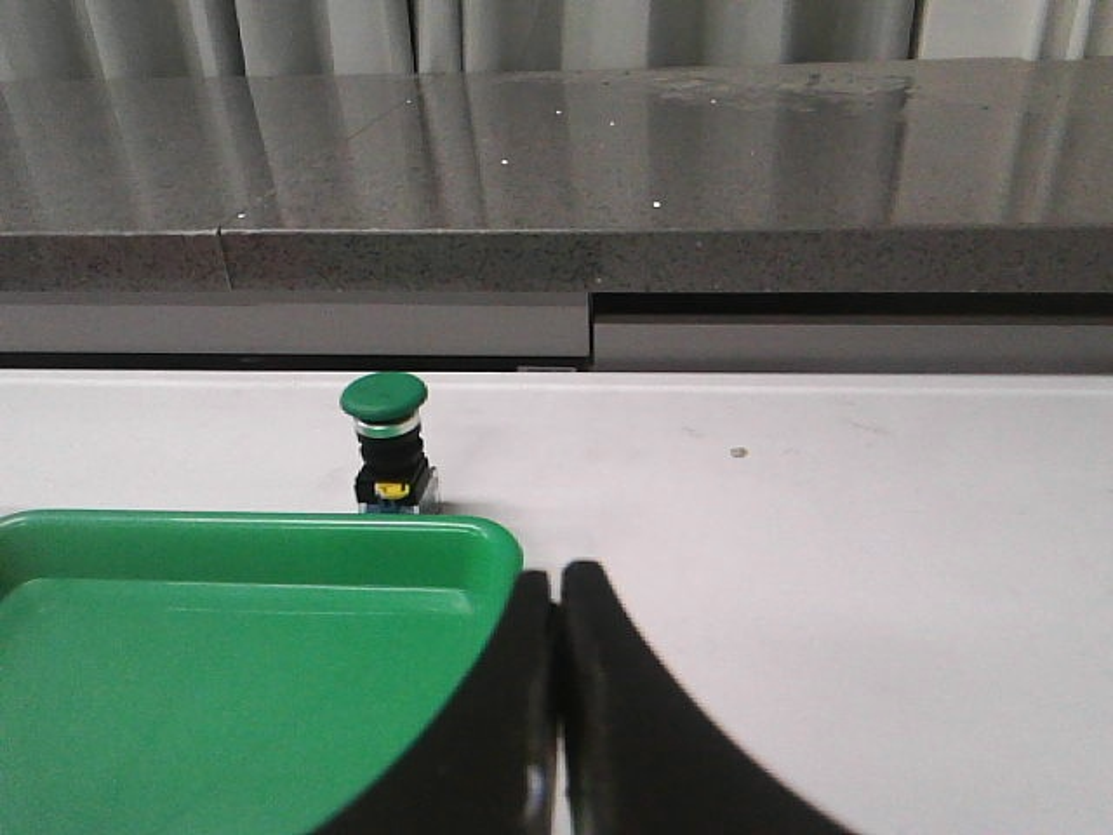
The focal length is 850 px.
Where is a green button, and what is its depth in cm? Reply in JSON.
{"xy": [379, 399], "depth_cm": 37.6}
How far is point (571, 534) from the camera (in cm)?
41.0
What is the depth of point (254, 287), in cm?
53.6
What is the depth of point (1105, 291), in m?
0.487
